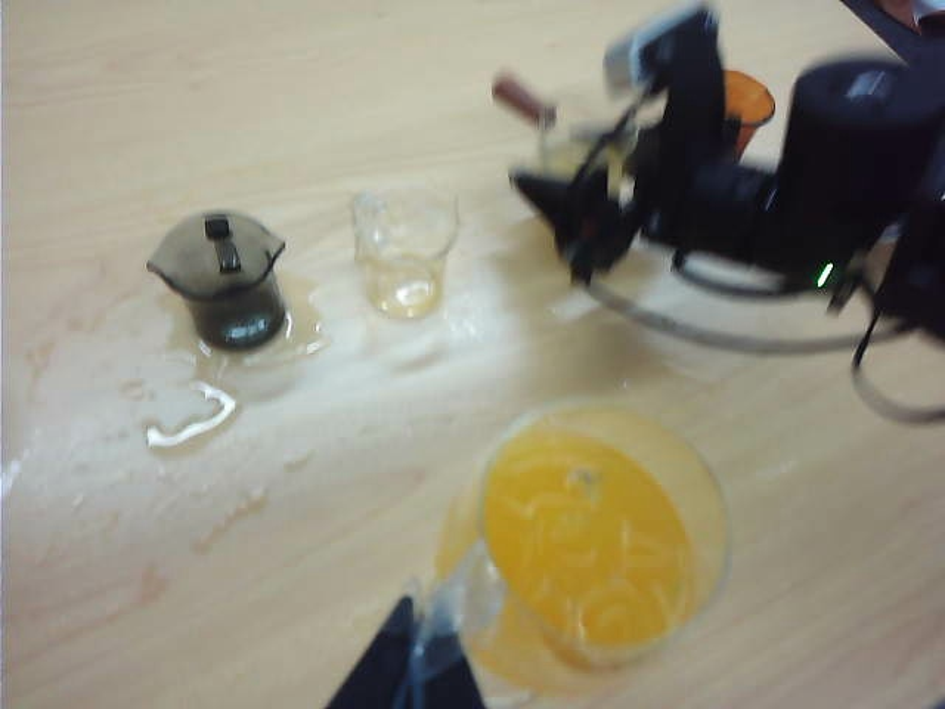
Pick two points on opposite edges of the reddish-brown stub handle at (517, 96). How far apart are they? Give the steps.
Physical span ≈ 4.7 cm
Opposite edges: (493, 81), (554, 120)
Apparent span = sqrt((554 - 493)^2 + (120 - 81)^2) = 72 px
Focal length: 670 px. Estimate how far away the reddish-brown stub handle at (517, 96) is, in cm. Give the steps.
Distance from the camera = focal length * physical span / apparent span = 670 * 4.7 / 72 = 43.7 cm
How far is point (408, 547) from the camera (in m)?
0.35
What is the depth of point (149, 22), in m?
0.53
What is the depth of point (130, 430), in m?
0.36
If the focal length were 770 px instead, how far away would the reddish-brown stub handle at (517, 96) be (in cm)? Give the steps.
Distance from the camera = focal length * physical span / apparent span = 770 * 4.7 / 72 = 50.3 cm
